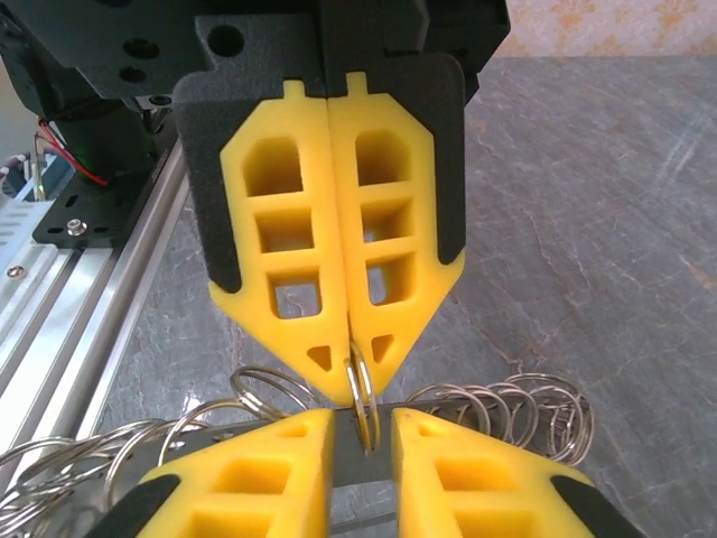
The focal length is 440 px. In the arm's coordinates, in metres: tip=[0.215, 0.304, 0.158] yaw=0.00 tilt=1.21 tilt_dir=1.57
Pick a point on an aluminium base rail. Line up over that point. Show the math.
Aluminium base rail: at (67, 291)
Spot straight below the gripper: (364, 430)
Gap right in the image ≈ -0.208 m
Gap up in the image ≈ 0.159 m
Image right, in the arm's axes = (cos(yaw), sin(yaw)) = (cos(0.00), sin(0.00)) = (1.000, 0.000)
Image up, in the arm's axes = (-sin(yaw), cos(yaw)) = (0.000, 1.000)
Move = gap right × image right + gap up × image up = -0.208 × (1.000, 0.000) + 0.159 × (0.000, 1.000) = (-0.208, 0.159) m
Target = tip + move = (0.215, 0.304) + (-0.208, 0.159) = (0.007, 0.463) m
Distance to move = √((-0.208)² + 0.159²) = 0.262 m
Lined up already (within 0.02 m)? 0.262 ≥ 0.02, so no
